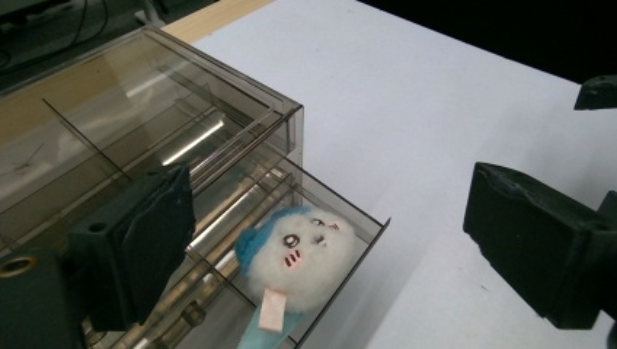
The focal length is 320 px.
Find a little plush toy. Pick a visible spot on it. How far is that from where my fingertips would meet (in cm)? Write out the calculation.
Where the fingertips would meet: pixel (335, 195), depth ≈ 11.4 cm
Little plush toy: pixel (294, 252), depth ≈ 14.6 cm
Ahead = object depth − fingertip depth = 14.6 − 11.4 = 3.2 cm
Right of the fingertips ≈ -1.6 cm
Down from the fingertips ≈ 2.8 cm
Total distance = √(ahead² + right² + down²) = √(3.2² + (-1.6)² + 2.8²) = 4.5 cm
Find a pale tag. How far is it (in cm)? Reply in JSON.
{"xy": [275, 298], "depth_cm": 13.6}
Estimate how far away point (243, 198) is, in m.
0.166
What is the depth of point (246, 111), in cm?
18.2
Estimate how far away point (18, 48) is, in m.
1.460
